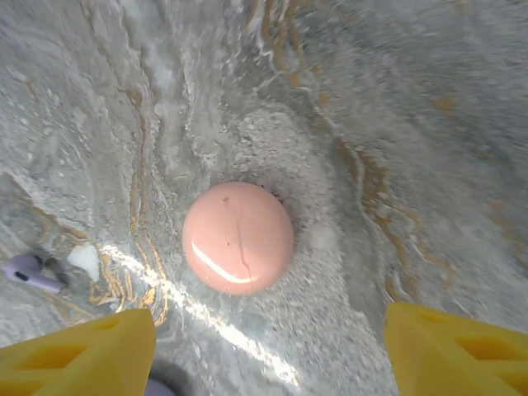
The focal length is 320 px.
1. If the small lavender earbud seen at (22,268) were moved farther out on its current side of the gripper, which way would it go in the image, left or right?
Left.
2. Someone sees this photo directly on a screen. Which half, right or left, should they look at to find the small lavender earbud seen at (22,268)?
Left.
